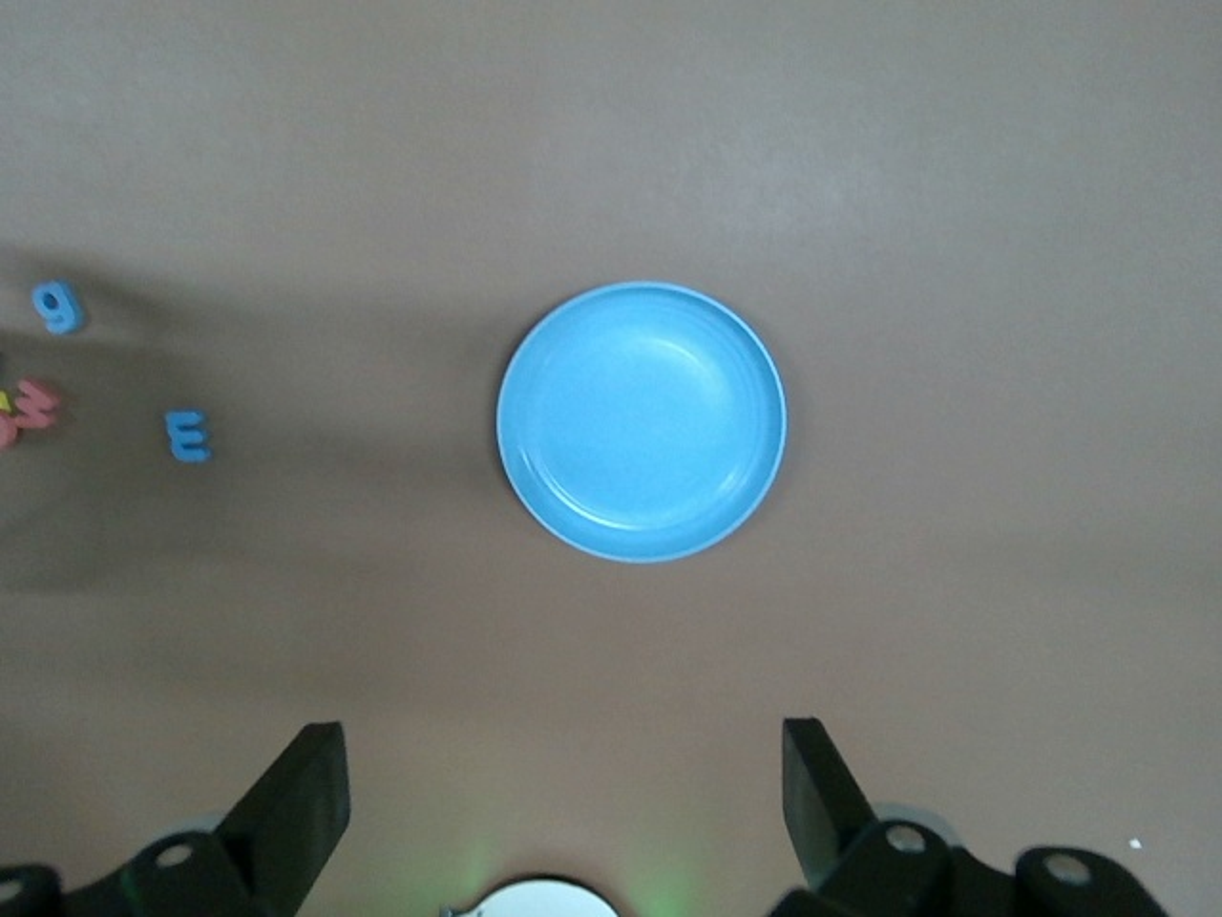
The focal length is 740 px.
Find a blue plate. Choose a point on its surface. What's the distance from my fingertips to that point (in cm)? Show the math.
Where the fingertips would meet: at (566, 730), depth ≈ 16.4 cm
Blue plate: at (642, 396), depth ≈ 51.8 cm
Forward = object depth - fingertip depth = 51.8 - 16.4 = 35.4 cm
Right of the fingertips ≈ 3.0 cm
Down from the fingertips ≈ -10.5 cm
Straight-line distance = sqrt(forward^2 + right^2 + down^2) = sqrt(35.4^2 + 3.0^2 + (-10.5)^2) = 37.0 cm
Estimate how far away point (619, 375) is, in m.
0.514
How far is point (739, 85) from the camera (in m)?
0.465
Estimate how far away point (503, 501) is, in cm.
54.6
